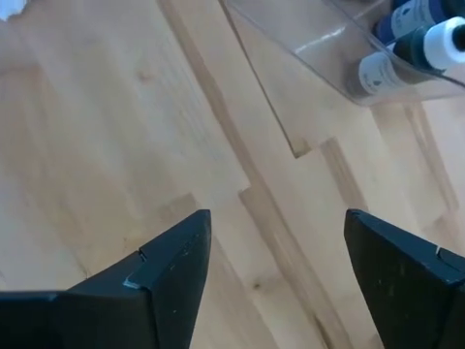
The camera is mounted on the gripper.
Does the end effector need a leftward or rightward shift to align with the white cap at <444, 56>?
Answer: right
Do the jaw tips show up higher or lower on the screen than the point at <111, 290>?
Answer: higher
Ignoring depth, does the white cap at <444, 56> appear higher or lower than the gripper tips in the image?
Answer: higher
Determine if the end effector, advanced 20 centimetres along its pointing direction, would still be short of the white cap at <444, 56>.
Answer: no
